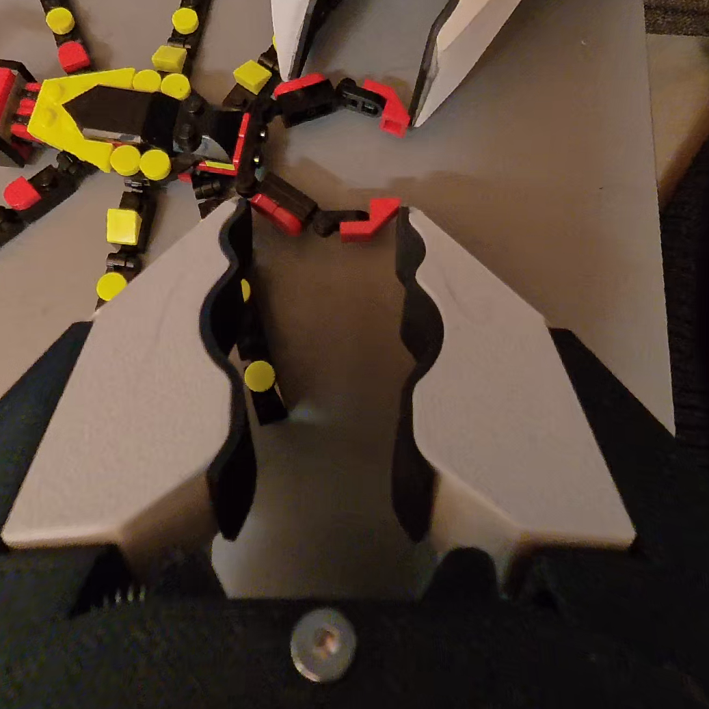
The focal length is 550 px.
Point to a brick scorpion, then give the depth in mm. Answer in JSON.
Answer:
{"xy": [104, 117], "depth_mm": 135}

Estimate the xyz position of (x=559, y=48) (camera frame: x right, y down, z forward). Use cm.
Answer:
(6.8, -10.3, 17.2)

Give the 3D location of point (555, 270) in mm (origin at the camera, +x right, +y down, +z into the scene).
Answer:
(59, -26, 163)

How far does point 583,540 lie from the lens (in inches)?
2.68

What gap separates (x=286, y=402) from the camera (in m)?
0.153

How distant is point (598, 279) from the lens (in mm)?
163

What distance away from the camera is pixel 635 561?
67 millimetres

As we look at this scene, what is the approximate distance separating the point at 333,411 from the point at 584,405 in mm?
81

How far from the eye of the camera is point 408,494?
0.083 metres

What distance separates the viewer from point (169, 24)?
164 mm

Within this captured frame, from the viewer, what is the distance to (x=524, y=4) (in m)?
0.174

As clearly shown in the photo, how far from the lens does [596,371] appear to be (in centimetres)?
8.8
